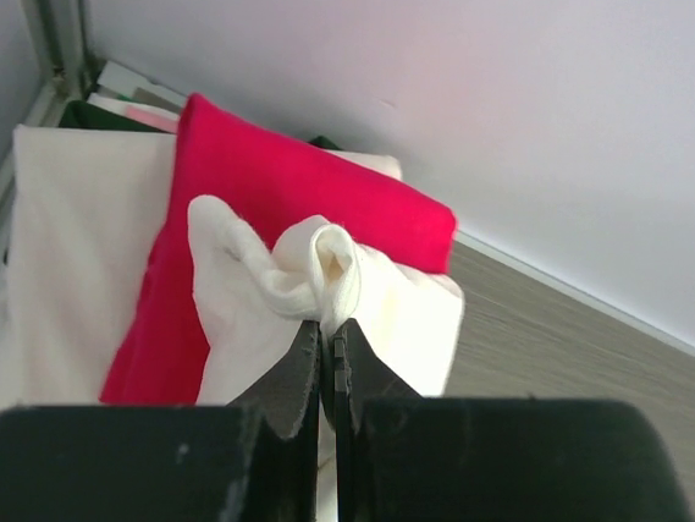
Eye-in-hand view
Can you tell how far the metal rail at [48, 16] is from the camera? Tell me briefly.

It's roughly 11.3 inches from the lens.

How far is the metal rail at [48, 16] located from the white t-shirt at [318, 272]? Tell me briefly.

It's about 10.7 inches.

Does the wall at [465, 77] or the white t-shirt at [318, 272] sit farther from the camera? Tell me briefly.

The wall is further away.

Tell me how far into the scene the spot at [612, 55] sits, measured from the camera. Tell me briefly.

The camera is 9.1 inches from the spot at [612, 55].

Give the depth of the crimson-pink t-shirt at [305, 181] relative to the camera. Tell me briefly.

The camera is 11.1 inches from the crimson-pink t-shirt at [305, 181].

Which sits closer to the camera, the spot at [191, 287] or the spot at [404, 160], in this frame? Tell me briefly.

The spot at [191, 287] is closer.

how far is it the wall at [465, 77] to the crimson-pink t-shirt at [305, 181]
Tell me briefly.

Roughly 4.3 inches in a straight line.

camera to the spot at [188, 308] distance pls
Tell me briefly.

I'd say 9.6 inches.

